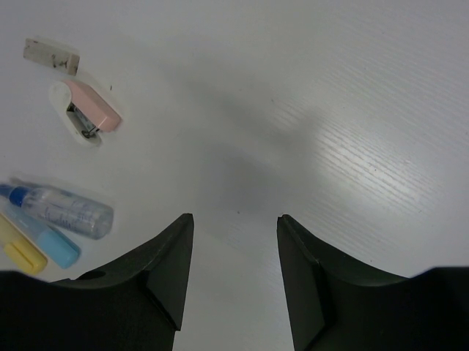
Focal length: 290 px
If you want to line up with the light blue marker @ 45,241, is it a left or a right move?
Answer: Hmm, left.
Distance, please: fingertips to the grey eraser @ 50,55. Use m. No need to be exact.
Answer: Roughly 0.27 m.
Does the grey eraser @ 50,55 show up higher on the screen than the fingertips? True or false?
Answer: True.
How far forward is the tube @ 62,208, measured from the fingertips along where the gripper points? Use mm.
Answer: Approx. 88 mm.
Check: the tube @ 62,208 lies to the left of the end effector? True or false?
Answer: True.
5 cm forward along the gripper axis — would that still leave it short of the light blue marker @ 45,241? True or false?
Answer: True.
